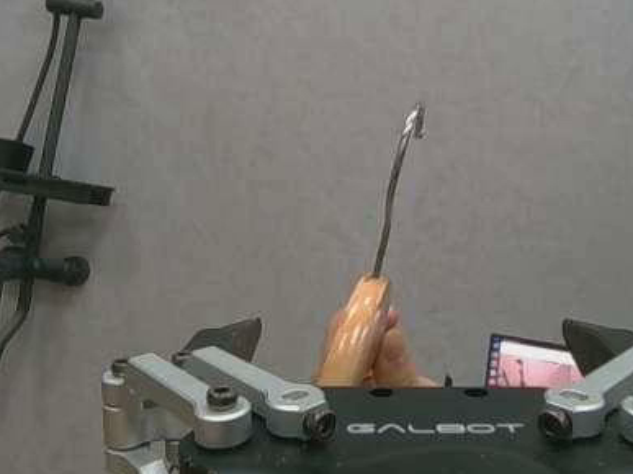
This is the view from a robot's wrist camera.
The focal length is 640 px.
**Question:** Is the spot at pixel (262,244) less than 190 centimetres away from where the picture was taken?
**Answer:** Yes

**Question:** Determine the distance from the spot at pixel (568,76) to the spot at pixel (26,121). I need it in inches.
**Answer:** 43.7 inches

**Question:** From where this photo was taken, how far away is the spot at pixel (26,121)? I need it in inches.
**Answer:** 54.6 inches

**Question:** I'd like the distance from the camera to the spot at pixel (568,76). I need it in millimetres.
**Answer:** 1171 millimetres

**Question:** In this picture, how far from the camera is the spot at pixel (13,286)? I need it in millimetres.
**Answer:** 1408 millimetres

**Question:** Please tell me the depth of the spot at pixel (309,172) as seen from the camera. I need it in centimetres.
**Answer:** 128.2 centimetres

